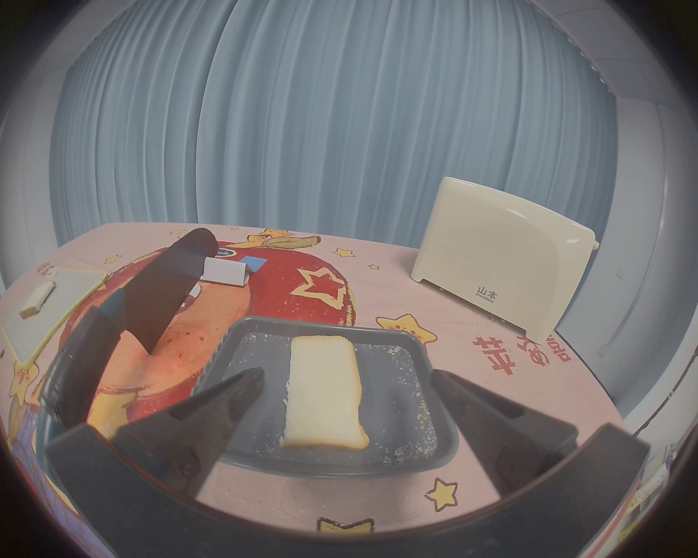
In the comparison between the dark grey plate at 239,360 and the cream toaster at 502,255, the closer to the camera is the dark grey plate.
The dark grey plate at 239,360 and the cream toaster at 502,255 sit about 0.287 m from each other.
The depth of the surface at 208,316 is 0.150 m.
